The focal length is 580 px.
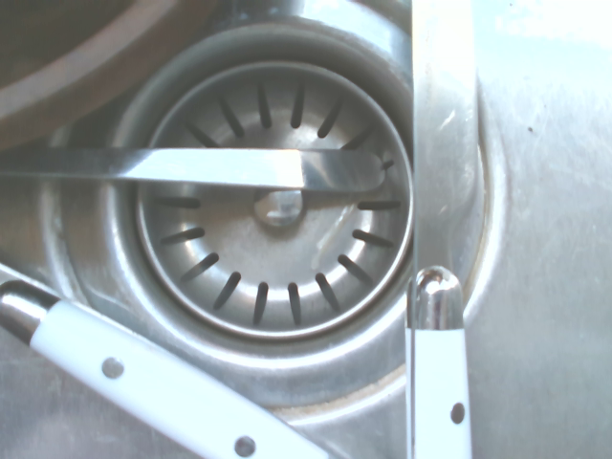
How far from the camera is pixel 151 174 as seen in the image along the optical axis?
0.498ft

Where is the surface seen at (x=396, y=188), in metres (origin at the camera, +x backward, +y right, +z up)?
(-0.171, 0.026, 0.010)

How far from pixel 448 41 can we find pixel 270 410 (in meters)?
0.103

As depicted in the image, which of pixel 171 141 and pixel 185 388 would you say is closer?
pixel 185 388

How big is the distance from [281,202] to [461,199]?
0.053 metres

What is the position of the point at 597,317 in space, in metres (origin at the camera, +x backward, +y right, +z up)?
(-0.150, 0.074, -0.024)

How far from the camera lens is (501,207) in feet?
0.497

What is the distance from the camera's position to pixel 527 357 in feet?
0.491

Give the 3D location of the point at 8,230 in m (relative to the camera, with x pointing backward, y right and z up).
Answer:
(-0.148, -0.076, -0.002)

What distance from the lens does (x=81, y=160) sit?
14.9 cm

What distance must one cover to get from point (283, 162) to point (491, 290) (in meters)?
0.064

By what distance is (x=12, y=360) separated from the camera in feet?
0.477

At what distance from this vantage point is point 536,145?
152 millimetres

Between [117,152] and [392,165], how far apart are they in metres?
0.077

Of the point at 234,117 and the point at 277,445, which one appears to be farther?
the point at 234,117

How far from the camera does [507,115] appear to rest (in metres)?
0.152

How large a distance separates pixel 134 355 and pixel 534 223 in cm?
10.4

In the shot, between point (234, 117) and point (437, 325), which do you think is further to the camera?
point (234, 117)

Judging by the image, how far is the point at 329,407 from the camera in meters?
0.148

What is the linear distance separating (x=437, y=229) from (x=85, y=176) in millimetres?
90

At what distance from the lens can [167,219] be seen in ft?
0.552
